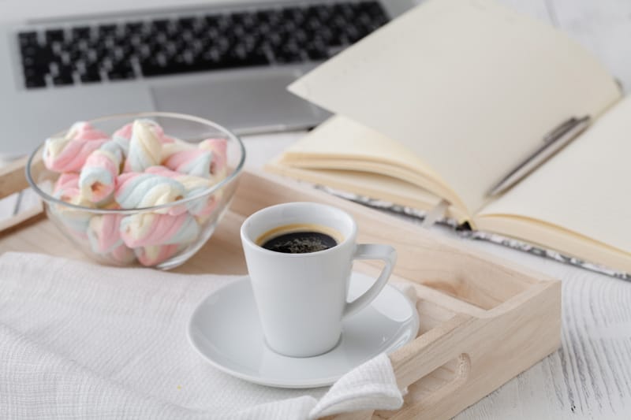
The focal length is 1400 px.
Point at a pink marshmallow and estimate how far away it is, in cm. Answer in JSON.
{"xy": [69, 153], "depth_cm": 87.6}
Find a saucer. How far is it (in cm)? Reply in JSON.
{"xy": [266, 367], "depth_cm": 77.1}
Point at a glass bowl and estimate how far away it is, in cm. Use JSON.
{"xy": [143, 224], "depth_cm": 84.6}
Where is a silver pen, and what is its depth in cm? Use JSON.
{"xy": [543, 152], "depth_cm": 101.2}
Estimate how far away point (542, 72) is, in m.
1.081
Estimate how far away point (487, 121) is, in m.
1.018
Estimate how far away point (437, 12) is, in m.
1.128
